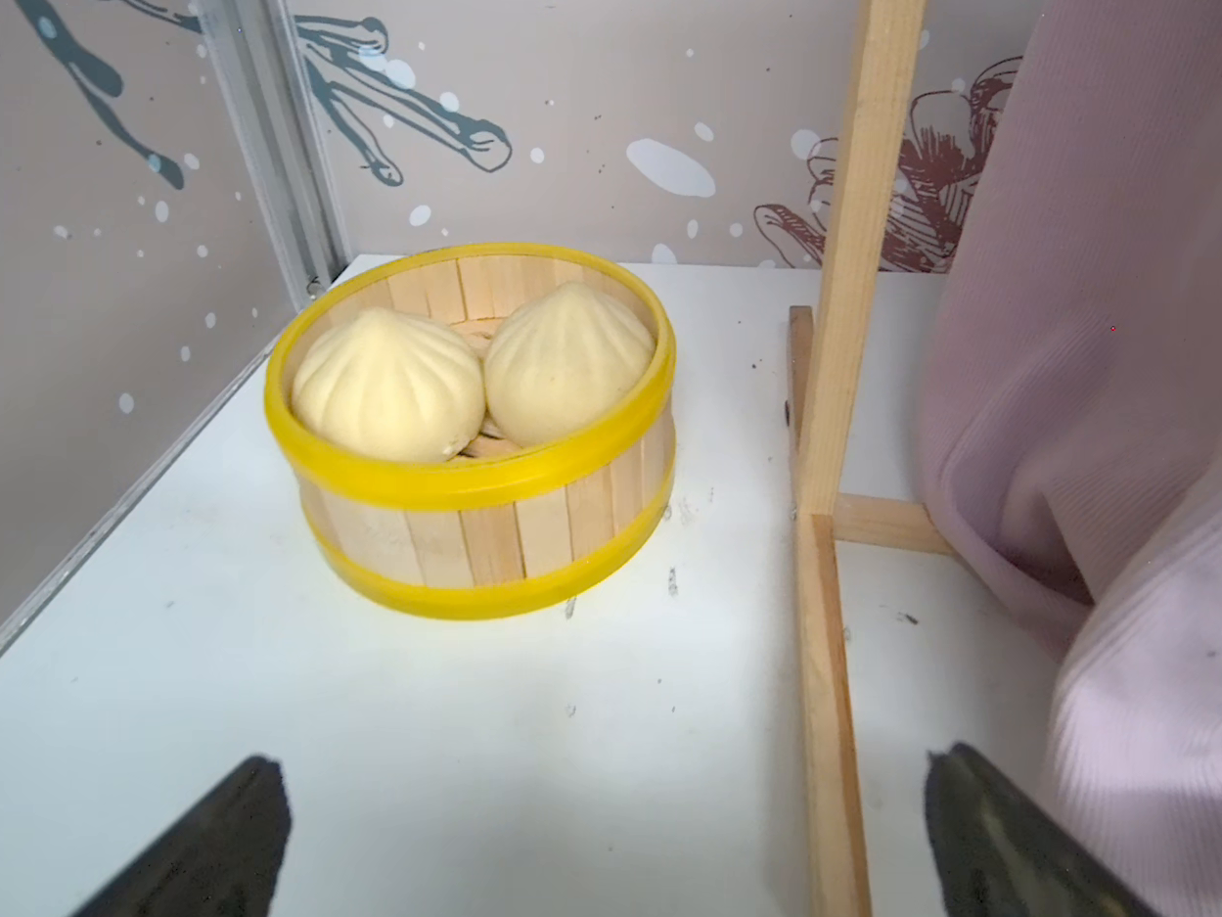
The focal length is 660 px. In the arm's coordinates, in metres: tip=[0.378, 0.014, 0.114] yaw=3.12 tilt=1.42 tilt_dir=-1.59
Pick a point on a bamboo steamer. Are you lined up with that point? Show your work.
Bamboo steamer: at (472, 484)
Spot straight below the gripper: below the picture
Offset right in the picture ≈ -0.040 m
Offset up in the picture ≈ 0.109 m
Picture right, in the arm's axes = (cos(yaw), sin(yaw)) = (cos(3.12), sin(3.12)) = (-1.000, 0.022)
Picture up, in the arm's axes = (-sin(yaw), cos(yaw)) = (-0.022, -1.000)
Move = offset right * picture right + offset up * picture up = -0.040 * (-1.000, 0.022) + 0.109 * (-0.022, -1.000) = (0.038, -0.110) m
New position = tip + move = (0.378, 0.014) + (0.038, -0.110) = (0.416, -0.096) m
Distance to move = sqrt(0.038^2 + (-0.110)^2) = 0.116 m
Lined up (within 0.02 m)? 0.116 >= 0.02, so no
